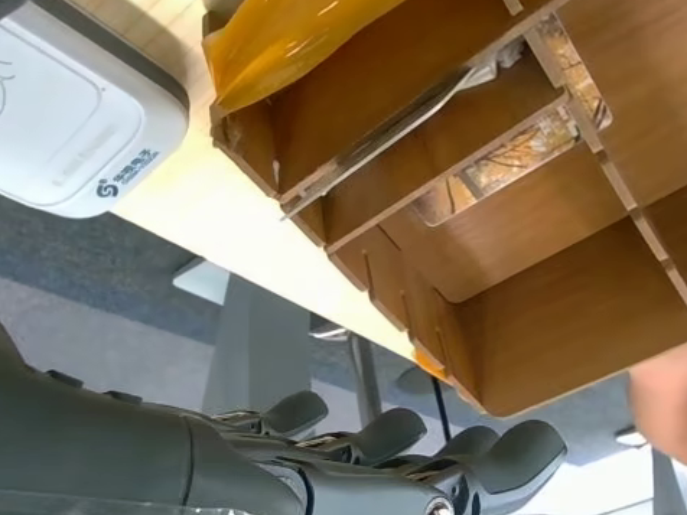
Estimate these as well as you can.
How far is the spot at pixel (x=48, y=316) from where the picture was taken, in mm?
~1708 millimeters
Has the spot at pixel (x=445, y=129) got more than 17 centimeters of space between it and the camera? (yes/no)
Yes
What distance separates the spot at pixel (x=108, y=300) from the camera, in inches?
~66.6 inches
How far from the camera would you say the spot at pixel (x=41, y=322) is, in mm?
~1728 millimeters
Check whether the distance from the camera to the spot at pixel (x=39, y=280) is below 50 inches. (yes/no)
No
